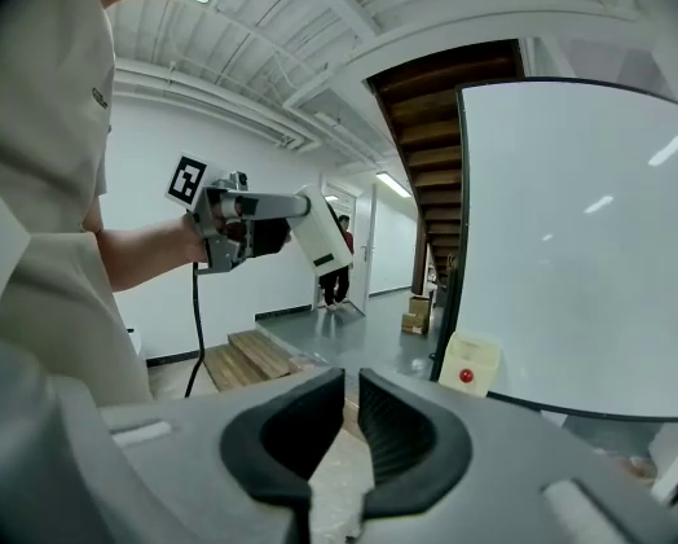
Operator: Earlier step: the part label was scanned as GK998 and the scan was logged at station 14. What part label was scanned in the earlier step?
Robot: The part label scanned was GK998.
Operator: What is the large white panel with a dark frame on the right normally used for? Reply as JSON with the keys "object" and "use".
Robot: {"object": "whiteboard", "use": "writing and drawing with erasable markers"}
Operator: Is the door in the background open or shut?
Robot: It is open
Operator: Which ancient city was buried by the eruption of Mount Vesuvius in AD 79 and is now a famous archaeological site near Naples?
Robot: The city was Pompeii.
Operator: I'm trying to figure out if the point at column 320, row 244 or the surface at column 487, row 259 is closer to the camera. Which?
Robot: The point at column 320, row 244.
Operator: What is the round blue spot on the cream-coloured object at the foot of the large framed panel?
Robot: The round spot on that cream-coloured object is red, not blue, and it looks like a button or knob.
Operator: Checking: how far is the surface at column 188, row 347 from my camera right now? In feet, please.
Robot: Roughly 5.5 feet.
